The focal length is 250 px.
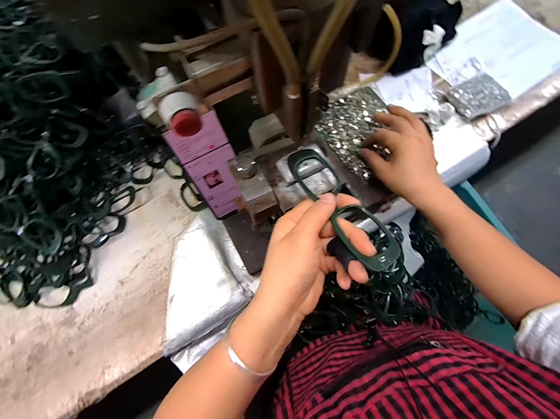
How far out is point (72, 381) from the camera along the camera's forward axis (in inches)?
15.99

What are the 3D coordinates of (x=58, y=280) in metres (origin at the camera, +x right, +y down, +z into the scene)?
(-0.386, 0.123, 0.430)

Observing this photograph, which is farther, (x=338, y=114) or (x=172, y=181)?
(x=172, y=181)

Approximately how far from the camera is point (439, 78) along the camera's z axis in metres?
0.659

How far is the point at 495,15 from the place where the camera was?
1.036 meters

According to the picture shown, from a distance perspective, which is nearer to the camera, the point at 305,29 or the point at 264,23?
the point at 264,23

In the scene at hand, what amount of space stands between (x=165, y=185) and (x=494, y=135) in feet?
2.516

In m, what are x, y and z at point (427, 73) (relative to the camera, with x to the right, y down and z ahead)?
(0.373, -0.344, 0.622)

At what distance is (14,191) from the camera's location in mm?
417

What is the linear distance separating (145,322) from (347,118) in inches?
20.11

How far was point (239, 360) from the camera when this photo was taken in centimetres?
22.0

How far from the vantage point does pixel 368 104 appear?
18.21 inches

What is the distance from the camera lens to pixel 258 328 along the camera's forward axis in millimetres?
216

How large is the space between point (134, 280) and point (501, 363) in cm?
52.5

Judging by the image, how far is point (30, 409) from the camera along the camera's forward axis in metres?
0.394

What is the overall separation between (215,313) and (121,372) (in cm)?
17.6

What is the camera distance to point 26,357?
1.377ft

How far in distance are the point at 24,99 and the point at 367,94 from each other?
1.844 ft

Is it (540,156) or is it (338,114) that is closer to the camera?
(338,114)

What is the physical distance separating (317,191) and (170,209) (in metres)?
0.341

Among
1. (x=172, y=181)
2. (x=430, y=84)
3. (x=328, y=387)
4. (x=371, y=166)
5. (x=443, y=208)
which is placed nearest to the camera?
(x=328, y=387)

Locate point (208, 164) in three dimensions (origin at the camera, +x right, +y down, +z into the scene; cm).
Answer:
(-10.6, -6.6, 36.3)

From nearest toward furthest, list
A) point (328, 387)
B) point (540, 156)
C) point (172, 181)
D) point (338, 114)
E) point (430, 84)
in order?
point (328, 387), point (338, 114), point (172, 181), point (430, 84), point (540, 156)
